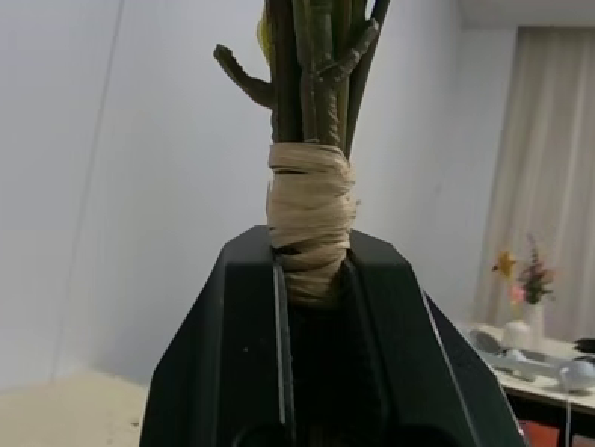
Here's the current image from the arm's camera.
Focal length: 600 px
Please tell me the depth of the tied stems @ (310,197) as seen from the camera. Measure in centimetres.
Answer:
7.9 cm.
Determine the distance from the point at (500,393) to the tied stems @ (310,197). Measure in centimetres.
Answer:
3.3 cm.
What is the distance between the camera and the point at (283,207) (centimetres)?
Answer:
8.0 cm.
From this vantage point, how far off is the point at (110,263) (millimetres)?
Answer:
779 mm.
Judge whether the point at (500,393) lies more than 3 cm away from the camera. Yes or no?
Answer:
Yes.
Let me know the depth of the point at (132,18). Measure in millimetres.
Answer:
721 mm.
